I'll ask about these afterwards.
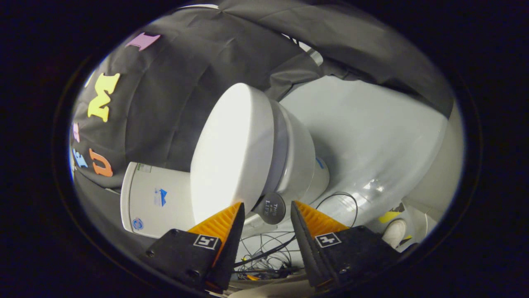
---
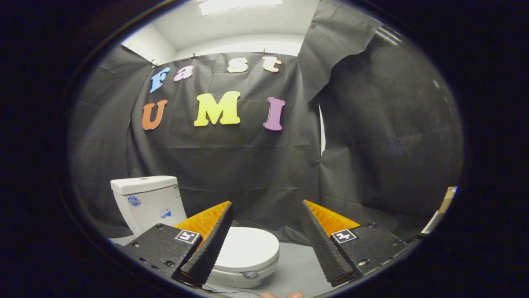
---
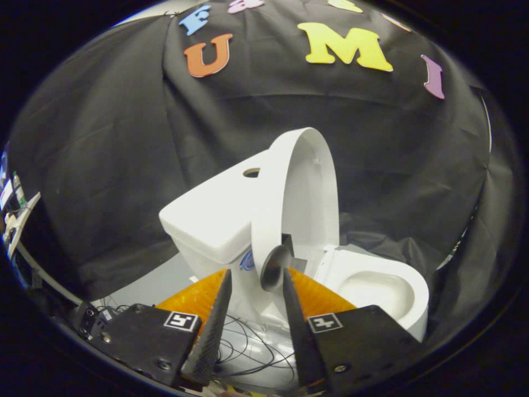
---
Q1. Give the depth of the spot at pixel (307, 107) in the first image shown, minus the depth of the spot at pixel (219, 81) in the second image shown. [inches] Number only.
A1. -12.9

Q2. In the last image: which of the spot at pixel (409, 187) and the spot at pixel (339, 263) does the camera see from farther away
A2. spot at pixel (409, 187)

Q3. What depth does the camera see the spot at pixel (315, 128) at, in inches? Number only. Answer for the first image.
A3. 23.6

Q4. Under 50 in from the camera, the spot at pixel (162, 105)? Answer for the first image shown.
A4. Yes.

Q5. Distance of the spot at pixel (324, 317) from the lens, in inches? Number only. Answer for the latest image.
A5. 2.6

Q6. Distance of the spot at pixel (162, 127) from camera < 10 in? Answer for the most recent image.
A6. No.

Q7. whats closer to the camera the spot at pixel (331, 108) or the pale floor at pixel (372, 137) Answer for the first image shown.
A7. pale floor at pixel (372, 137)

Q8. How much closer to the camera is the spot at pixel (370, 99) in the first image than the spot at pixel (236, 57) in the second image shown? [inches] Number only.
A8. 23.4

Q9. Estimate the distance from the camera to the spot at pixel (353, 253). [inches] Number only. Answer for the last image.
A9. 18.4

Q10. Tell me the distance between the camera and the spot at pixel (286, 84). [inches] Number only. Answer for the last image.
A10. 27.1

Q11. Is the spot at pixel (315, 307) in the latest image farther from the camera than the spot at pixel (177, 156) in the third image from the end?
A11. No.

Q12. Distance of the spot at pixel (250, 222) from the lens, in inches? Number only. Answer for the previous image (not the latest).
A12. 42.6

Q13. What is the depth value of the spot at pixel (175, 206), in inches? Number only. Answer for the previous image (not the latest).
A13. 19.0

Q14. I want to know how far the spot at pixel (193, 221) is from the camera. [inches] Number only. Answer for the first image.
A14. 14.2

